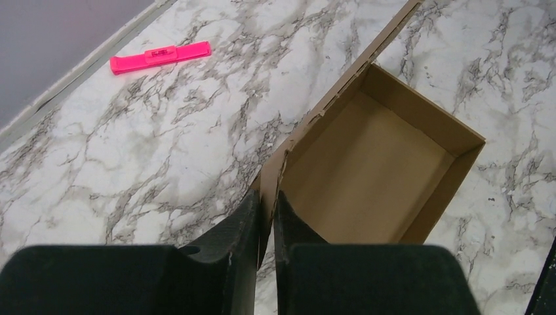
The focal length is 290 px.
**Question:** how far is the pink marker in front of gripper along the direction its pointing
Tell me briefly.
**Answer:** 0.344 meters forward.

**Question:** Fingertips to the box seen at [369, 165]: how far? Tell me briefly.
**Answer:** I'd put it at 0.300 meters.

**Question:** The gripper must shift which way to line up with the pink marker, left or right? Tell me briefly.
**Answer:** It's left for the pink marker.

